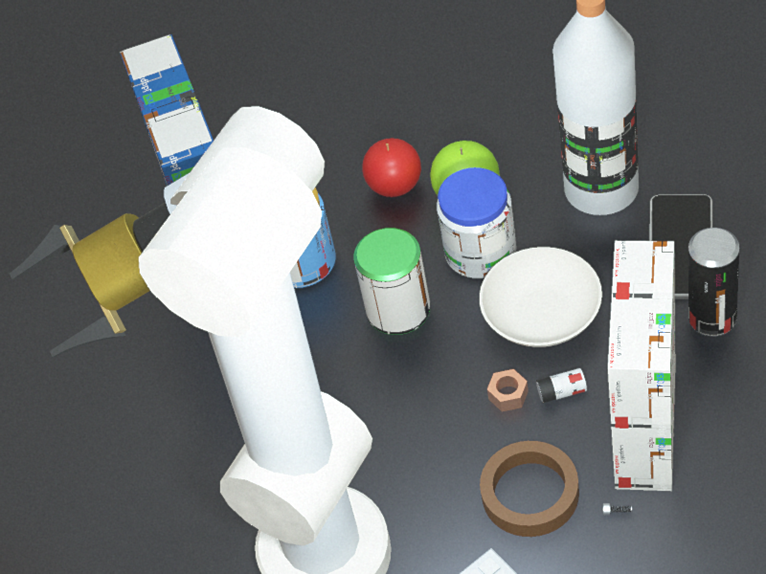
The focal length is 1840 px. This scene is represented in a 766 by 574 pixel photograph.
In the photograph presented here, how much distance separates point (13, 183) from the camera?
2.313 metres

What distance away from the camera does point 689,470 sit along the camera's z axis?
193.8 cm

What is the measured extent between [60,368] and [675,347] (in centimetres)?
70.2

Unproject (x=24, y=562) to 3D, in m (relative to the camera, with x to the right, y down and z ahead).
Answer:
(-0.385, 0.296, 1.977)

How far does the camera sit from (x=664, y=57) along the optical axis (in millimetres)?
2296

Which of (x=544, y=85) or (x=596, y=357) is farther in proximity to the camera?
(x=544, y=85)

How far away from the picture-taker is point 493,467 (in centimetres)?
194.4

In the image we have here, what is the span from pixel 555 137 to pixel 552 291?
0.778 ft

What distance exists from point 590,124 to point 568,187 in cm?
13.6

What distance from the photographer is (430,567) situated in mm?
1909

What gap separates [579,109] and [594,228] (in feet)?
0.598

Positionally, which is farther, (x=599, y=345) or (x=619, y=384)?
(x=599, y=345)

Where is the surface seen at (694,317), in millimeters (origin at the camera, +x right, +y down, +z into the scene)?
(342, 33, 2021)

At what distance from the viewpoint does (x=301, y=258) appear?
2.104m

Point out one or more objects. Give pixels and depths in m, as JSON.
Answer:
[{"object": "bottle", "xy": [597, 110], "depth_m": 2.016}, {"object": "bowl", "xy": [540, 297], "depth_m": 2.094}]

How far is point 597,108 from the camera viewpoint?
79.26 inches

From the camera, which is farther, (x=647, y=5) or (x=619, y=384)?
(x=647, y=5)

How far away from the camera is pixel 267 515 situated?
1766 millimetres
